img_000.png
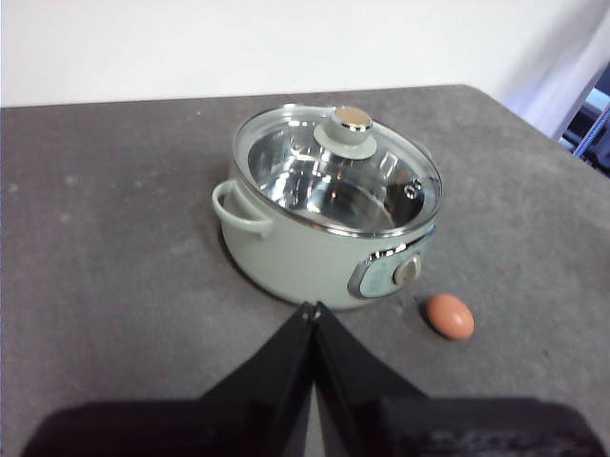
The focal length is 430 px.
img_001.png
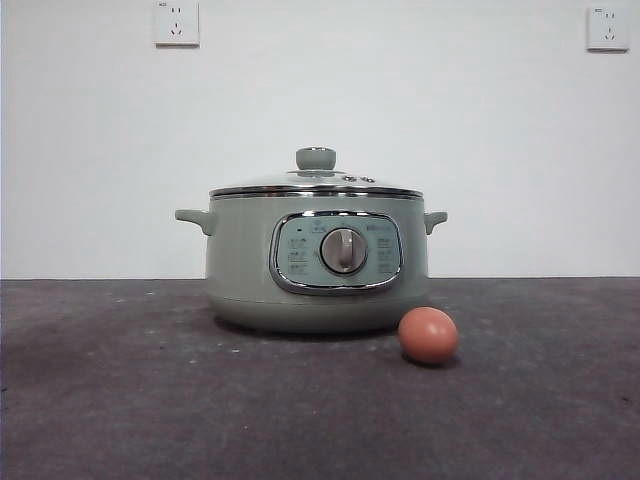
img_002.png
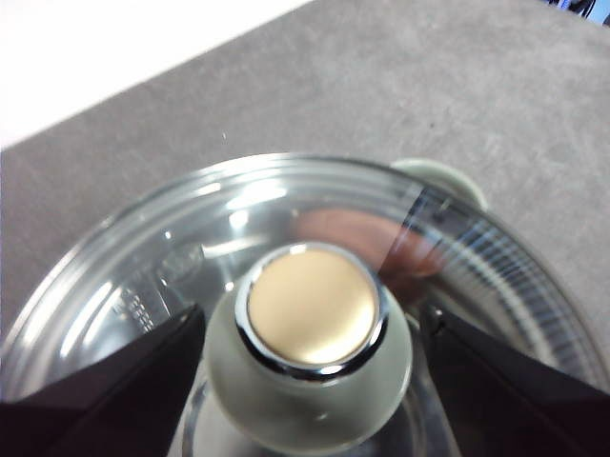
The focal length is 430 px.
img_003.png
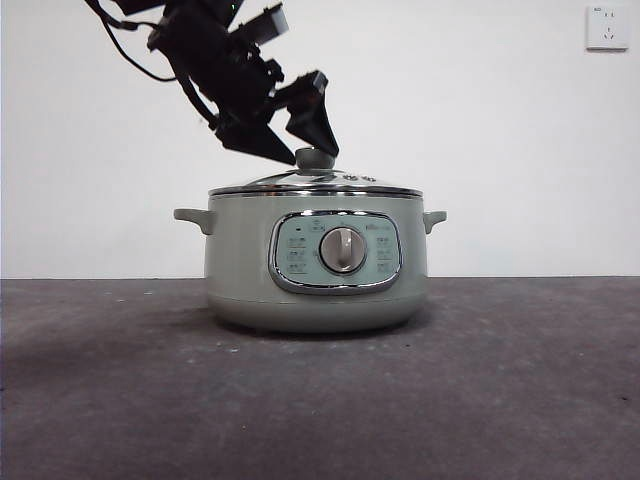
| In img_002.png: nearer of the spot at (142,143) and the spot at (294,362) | The spot at (294,362). |
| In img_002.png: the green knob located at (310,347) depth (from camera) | 0.126 metres. |
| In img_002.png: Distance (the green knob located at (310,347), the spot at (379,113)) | 0.405 metres. |
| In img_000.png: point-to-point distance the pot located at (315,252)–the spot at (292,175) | 0.176 metres. |
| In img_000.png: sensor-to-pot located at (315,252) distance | 0.413 metres. |
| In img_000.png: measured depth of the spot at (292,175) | 0.560 metres. |
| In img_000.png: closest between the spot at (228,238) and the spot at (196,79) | The spot at (228,238). |
